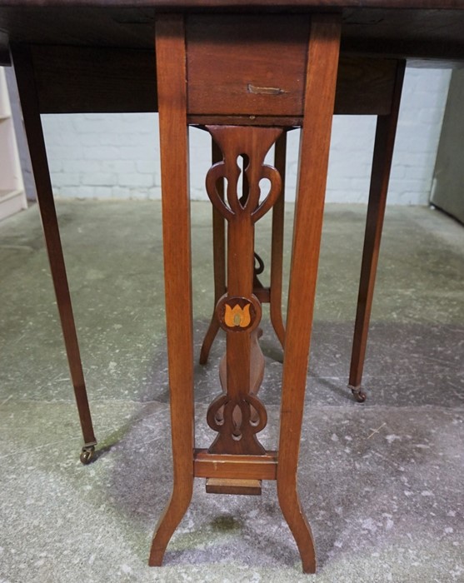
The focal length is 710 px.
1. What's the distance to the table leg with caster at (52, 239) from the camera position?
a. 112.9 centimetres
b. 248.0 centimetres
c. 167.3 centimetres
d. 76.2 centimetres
a. 112.9 centimetres
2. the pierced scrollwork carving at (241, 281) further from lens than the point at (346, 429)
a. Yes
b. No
b. No
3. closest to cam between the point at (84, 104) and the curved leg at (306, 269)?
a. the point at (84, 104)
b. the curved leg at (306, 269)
b. the curved leg at (306, 269)
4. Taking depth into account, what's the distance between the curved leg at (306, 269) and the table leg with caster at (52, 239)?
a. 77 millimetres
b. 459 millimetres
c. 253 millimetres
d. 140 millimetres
b. 459 millimetres
